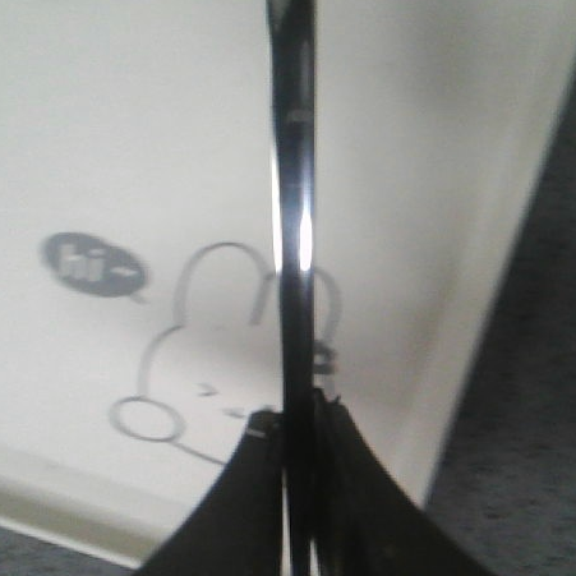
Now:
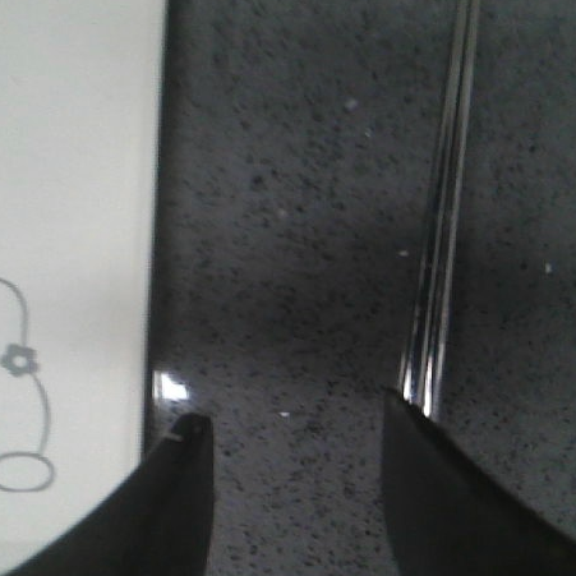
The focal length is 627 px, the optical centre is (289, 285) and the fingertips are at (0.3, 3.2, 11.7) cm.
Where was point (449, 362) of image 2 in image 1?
out of view
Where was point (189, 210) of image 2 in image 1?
[530, 255]
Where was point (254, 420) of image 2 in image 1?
[527, 493]
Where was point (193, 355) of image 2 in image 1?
[483, 407]
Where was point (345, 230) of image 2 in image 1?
out of view
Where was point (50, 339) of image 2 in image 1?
[354, 346]
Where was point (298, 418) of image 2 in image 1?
[572, 505]
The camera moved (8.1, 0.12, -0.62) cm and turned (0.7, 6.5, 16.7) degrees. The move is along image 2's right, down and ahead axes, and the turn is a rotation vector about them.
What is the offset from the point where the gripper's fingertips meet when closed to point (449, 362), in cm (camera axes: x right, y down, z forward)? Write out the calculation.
In image 1: out of view, so can't triangulate
Estimated depth ~ 22.4 cm
Right of the camera = (x - centre x) * depth / focal length = (449 - 289) * 22.4 / 627 = 5.7 cm
Down from the camera = (y - centre y) * depth / focal length = (362 - 285) * 22.4 / 627 = 2.8 cm
Offset = (right, down, depth) - fingertips = (5.7, 2.8, 22.4) - (0.3, 3.2, 11.7) = (5.4, -0.4, 10.7) cm
Between the fingers? no
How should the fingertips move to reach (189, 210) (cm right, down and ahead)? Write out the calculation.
In image 1: (530, 255)
Lens distortion: small
Without the rotation = (530, 255) rotated by (-0.7, -6.5, -16.7) degrees = (435, 208)
Disparity in x = 435 - 189 = 246 px
Pixels from centre = 435 - 289 = 146 px
Depth = (focal length * move right - pixels from centre * move ahead) / disparity = (627 * 8.1 - 146 * (-0.62)) / 246 = (5078.7 - (-90.52)) / 246 = 5169.22 / 246 = 21.0 cm
Right of the camera = (x - centre x) * depth / focal length = (189 - 289) * 21.0 / 627 = -3.3 cm
Down from the camera = (y - centre y) * depth / focal length = (210 - 285) * 21.0 / 627 = -2.5 cm
Offset = (right, down, depth) - fingertips = (-3.3, -2.5, 21.0) - (0.3, 3.2, 11.7) = (-3.6, -5.7, 9.3) cm
Between the fingers? no
